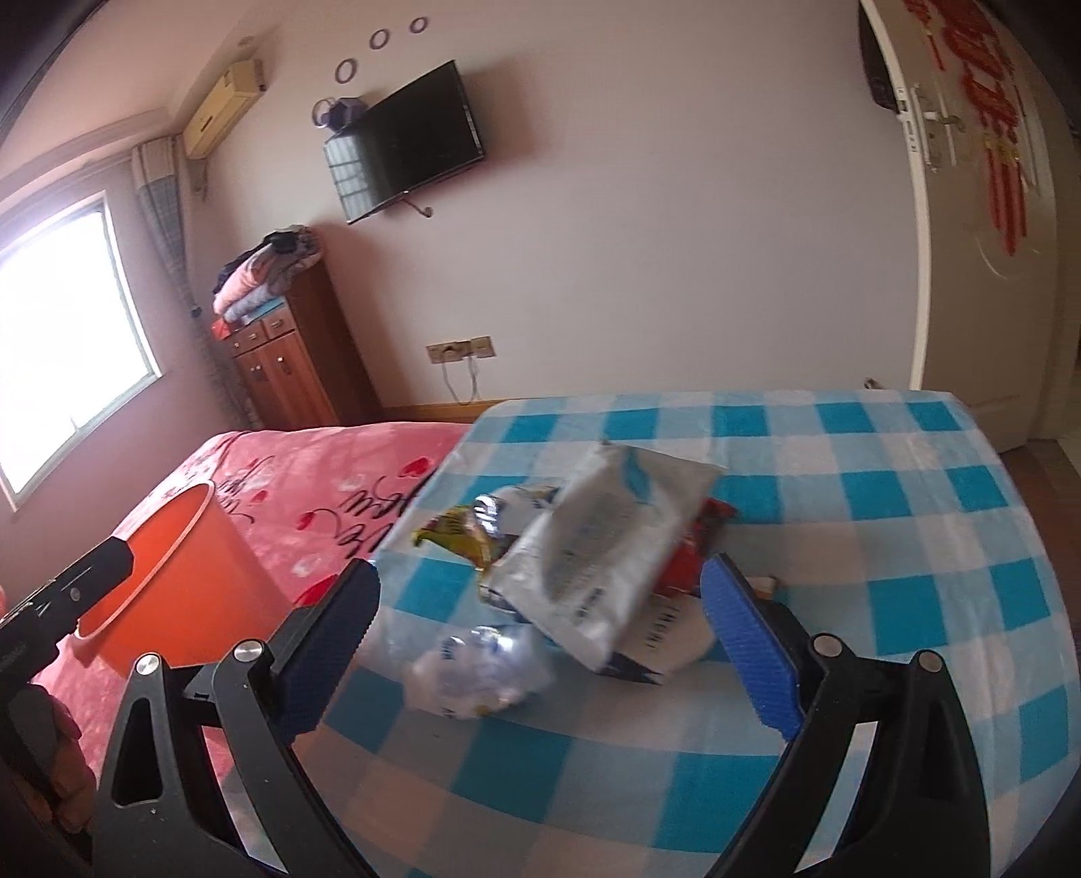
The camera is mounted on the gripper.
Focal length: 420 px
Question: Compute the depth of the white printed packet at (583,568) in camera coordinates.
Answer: 22.4 centimetres from the camera.

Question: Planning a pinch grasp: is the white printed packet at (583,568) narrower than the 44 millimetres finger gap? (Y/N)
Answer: N.

